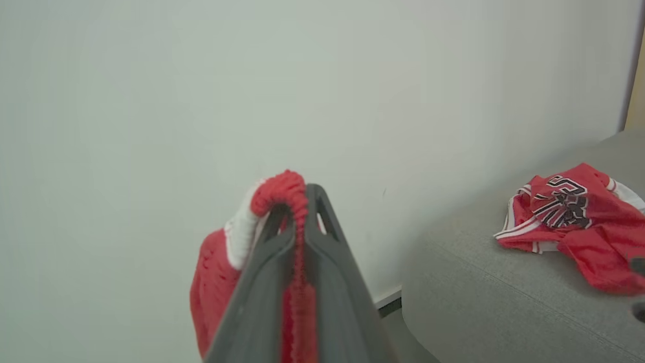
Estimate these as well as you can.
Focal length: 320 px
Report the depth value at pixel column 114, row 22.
36.2 centimeters, roughly.

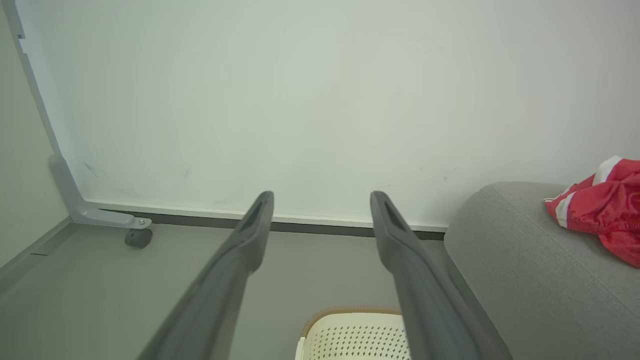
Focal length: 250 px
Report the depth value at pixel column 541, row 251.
43.0 centimeters, roughly.

